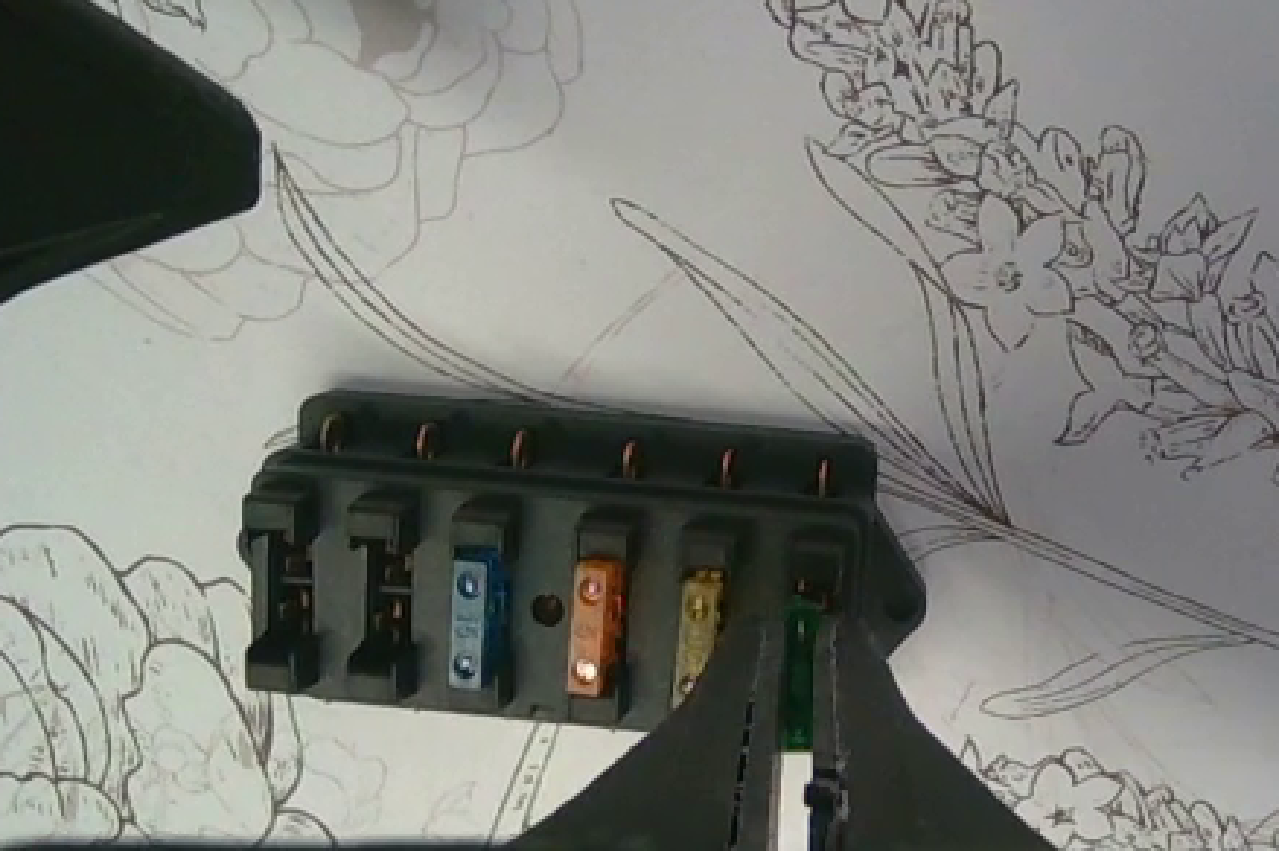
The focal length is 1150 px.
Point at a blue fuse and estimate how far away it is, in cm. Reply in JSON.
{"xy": [482, 575], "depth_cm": 16.0}
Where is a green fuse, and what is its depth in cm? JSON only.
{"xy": [805, 616], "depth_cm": 13.9}
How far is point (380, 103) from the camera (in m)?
0.18
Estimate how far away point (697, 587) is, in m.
0.16
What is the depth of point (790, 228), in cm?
18.4
